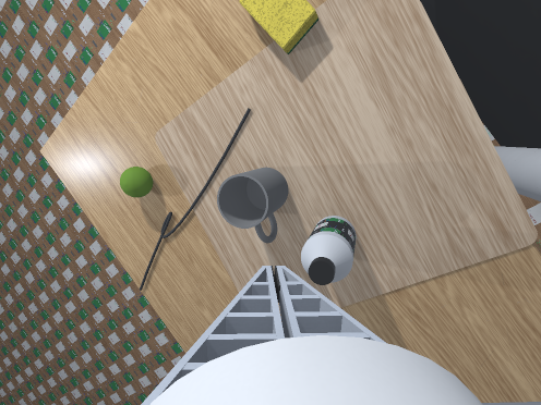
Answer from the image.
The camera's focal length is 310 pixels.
Vertical misalignment, gripper frame, to the sponge: how much and which way?
A. 0.206 m up
B. 0.206 m down
A

how much further forward from the jaw tips to the bottle
A. 0.225 m
B. 0.491 m
C. 0.332 m
A

The bottle is on the left or the right of the end effector?
A. left
B. right
B

Which horizontal and vertical shift centers the end effector on the point at (362, 2)?
A. 0.143 m to the left, then 0.211 m down
B. 0.143 m to the right, then 0.211 m up
C. 0.143 m to the right, then 0.211 m down
D. 0.143 m to the left, then 0.211 m up
B

In the approach direction, what's the distance between the fingertips and the sponge?
A. 0.360 m
B. 0.783 m
A

Work out how far left or right the mug is from the claw.
0.007 m to the left

how far the point at (429, 168) from gripper fingers
A. 0.266 m
B. 0.386 m
B

How far is the sponge laterally from where the fingertips are?
A. 0.033 m to the right
B. 0.033 m to the left
A

